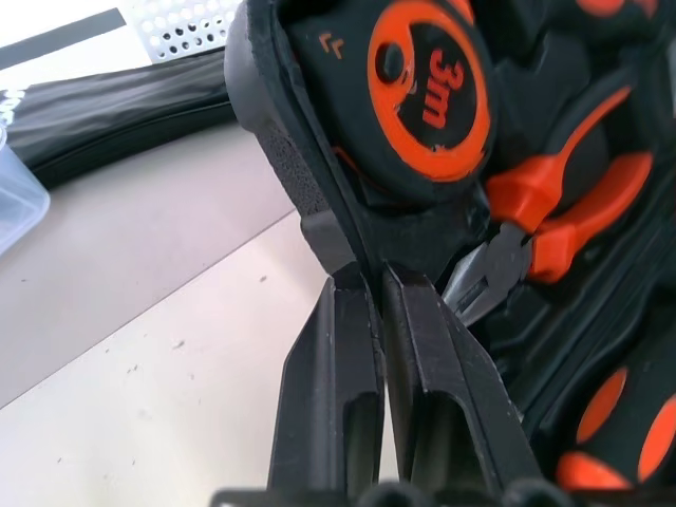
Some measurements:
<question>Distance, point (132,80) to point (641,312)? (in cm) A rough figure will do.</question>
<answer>45</answer>
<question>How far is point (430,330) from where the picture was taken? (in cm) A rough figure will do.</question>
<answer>7</answer>
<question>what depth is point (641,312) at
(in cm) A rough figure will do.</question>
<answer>16</answer>
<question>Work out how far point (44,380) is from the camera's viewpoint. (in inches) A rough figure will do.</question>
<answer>8</answer>
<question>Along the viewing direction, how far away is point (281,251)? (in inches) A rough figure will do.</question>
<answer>9</answer>
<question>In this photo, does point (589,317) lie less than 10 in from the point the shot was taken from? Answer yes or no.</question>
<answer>Yes.</answer>
